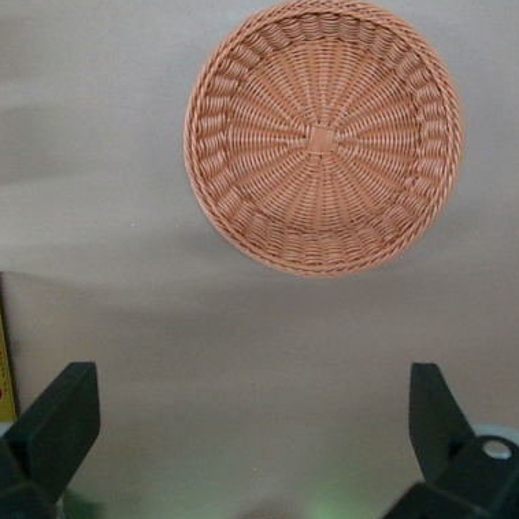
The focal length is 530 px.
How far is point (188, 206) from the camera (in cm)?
62.5
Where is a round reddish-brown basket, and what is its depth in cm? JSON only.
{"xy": [323, 125], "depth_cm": 59.4}
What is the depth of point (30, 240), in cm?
63.4
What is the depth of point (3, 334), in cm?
64.1
